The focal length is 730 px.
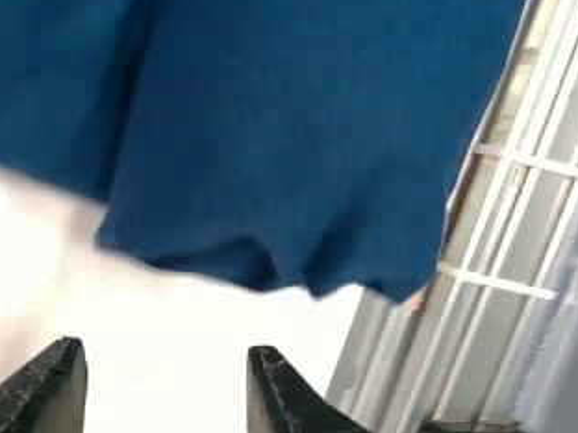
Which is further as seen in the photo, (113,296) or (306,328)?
(306,328)

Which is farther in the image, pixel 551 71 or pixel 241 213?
pixel 551 71

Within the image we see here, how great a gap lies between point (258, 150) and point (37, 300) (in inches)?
3.06

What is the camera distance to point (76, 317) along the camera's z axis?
199 millimetres

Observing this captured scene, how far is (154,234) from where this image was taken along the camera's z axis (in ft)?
0.547

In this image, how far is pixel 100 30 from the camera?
6.46 inches

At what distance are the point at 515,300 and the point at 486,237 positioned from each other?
3.6 cm

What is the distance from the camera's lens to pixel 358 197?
17.0 centimetres

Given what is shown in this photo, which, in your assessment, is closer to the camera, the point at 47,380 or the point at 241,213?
the point at 47,380

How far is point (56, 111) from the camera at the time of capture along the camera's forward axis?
16.9 centimetres

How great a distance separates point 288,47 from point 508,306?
0.194 m

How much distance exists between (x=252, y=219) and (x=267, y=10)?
44 millimetres

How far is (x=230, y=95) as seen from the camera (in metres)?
0.159

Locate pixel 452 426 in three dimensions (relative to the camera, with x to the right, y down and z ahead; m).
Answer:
(0.068, 0.088, 0.308)

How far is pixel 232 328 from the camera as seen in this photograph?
0.231m

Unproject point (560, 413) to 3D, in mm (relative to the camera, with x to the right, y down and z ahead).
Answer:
(128, 94, 356)

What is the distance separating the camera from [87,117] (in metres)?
0.174

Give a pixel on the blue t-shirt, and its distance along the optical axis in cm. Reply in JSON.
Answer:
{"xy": [260, 34], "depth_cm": 15.8}
